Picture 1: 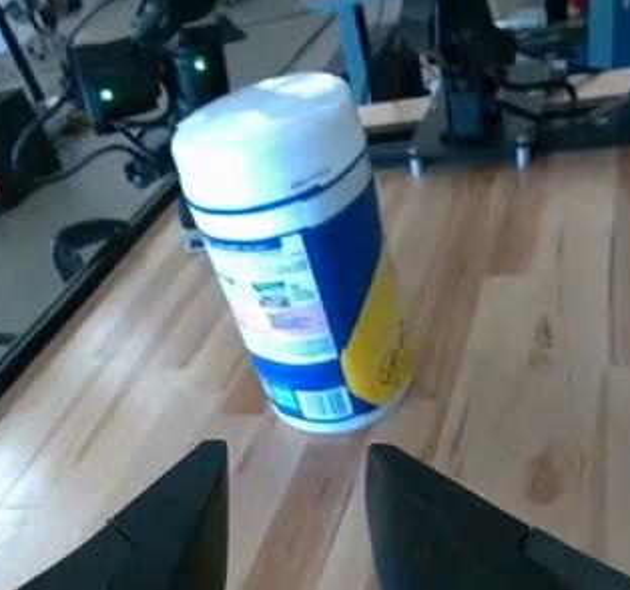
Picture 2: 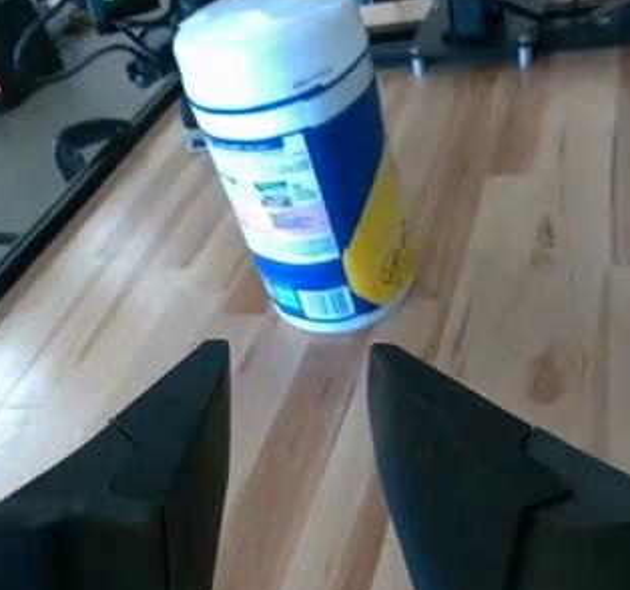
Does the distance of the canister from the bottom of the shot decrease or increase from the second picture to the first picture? decrease
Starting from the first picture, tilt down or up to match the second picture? down
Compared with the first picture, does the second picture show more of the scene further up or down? down
